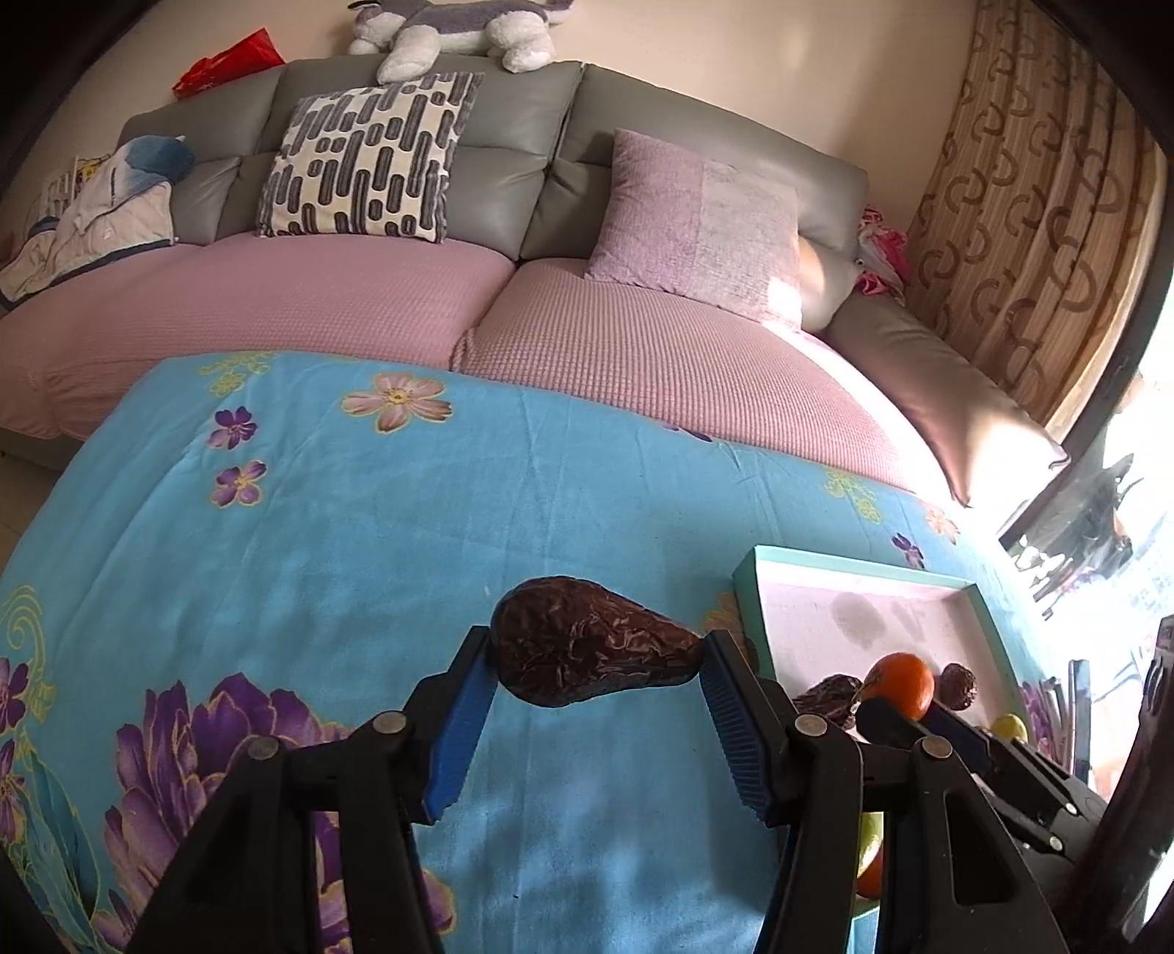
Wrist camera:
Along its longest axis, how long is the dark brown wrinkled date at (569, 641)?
44 mm

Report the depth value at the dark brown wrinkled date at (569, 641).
100 mm

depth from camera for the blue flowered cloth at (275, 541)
212 mm

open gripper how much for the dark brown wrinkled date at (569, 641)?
28 mm

